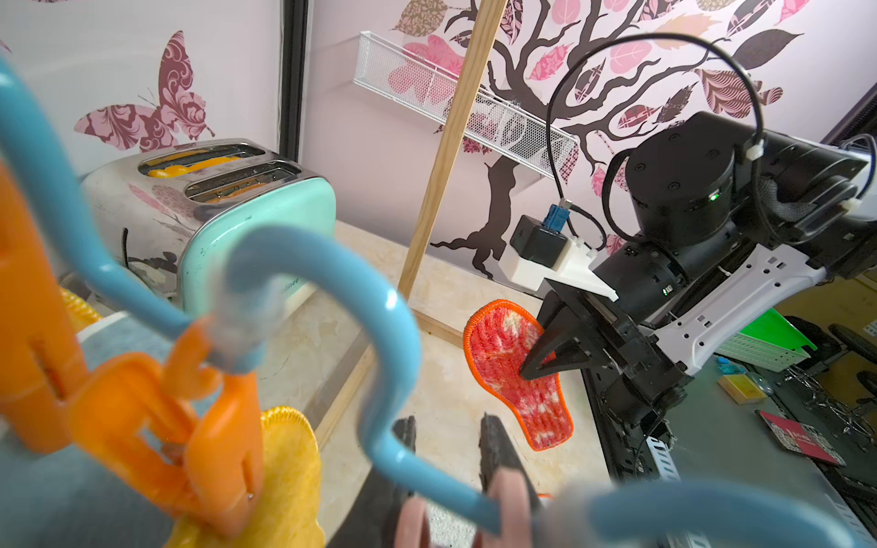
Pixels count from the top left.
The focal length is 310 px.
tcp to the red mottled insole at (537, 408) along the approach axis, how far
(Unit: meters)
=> 0.148
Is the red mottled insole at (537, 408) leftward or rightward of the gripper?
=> right
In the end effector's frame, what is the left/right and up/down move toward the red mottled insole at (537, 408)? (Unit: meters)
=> right: 0.095, down: 0.170
